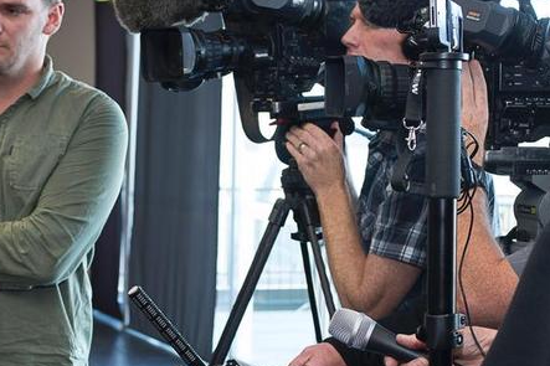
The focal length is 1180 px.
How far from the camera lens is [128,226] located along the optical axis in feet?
29.3

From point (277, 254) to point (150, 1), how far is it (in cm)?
596

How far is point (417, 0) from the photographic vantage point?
5.85ft

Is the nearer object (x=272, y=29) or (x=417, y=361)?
(x=417, y=361)

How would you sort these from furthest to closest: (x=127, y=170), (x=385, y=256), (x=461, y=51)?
(x=127, y=170), (x=385, y=256), (x=461, y=51)

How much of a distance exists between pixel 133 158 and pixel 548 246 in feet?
25.9

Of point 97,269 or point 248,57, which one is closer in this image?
point 248,57

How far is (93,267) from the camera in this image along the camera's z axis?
30.4 feet

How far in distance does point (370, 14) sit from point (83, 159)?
55cm

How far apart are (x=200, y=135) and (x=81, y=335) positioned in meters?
5.29

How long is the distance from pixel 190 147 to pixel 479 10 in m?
5.96

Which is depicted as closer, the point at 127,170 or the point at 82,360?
the point at 82,360

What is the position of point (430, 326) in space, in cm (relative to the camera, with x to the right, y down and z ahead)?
(17, 16, 133)

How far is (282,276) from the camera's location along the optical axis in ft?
26.7

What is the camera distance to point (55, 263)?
1.94 meters

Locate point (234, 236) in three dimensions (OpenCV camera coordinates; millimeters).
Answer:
(-257, 334, 7391)

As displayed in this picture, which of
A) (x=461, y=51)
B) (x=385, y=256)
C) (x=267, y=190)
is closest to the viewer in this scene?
(x=461, y=51)

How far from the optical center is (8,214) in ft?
6.61

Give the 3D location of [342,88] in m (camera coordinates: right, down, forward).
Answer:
(0.09, -0.13, 1.70)

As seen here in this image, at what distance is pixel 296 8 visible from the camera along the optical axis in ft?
6.41

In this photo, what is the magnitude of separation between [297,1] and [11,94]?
0.53 metres

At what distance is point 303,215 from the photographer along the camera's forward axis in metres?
2.06

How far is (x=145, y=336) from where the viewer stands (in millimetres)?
8065
